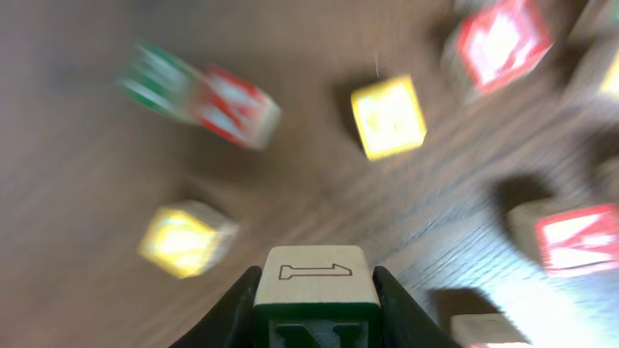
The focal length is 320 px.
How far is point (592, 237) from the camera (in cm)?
14.4
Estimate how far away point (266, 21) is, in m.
0.192
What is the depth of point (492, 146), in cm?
17.7
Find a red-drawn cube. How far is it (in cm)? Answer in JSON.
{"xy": [504, 43], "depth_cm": 14.4}
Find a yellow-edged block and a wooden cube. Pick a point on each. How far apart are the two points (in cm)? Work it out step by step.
Yellow-edged block: pixel (385, 104), depth ≈ 15.3 cm
Wooden cube: pixel (480, 330), depth ≈ 16.6 cm
Gap across the image ≈ 12.9 cm
Depth gap = 16.6 - 15.3 = 1.3 cm
Distance = √(gap across the image² + depth gap²) = √(12.9² + 1.3²) = 13.0 cm
